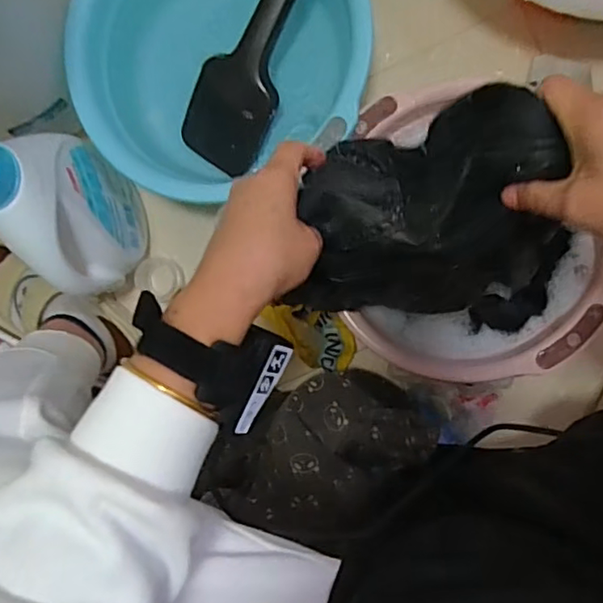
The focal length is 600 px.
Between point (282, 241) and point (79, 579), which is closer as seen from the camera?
point (79, 579)

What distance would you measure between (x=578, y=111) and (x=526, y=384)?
41.6cm

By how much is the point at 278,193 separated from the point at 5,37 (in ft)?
1.40

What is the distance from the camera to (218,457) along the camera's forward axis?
2.290 ft

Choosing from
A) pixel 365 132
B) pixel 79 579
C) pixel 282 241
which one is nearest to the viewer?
pixel 79 579

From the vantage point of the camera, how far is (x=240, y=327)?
1.055 feet

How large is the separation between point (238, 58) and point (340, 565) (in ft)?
1.67

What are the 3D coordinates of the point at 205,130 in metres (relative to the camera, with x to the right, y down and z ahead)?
(-0.106, -0.188, 0.673)

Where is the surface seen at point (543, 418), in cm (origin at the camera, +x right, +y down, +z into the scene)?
(27.4, 13.3, 66.9)

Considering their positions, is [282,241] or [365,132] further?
[365,132]

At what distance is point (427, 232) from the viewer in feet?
1.35

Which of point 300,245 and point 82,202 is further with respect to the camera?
point 82,202

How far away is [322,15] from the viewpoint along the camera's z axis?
681mm

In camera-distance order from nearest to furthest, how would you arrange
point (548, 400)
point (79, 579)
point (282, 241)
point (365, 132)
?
point (79, 579)
point (282, 241)
point (365, 132)
point (548, 400)

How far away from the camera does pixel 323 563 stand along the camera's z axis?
1.363 feet

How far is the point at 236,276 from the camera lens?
325 millimetres

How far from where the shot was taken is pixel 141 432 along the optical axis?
0.985 feet

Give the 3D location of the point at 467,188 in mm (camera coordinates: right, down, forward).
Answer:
(106, -71, 386)

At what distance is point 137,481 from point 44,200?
363 millimetres

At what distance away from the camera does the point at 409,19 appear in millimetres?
695

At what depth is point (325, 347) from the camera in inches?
26.90

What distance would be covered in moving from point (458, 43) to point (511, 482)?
0.48 meters

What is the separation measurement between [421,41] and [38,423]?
1.881 feet
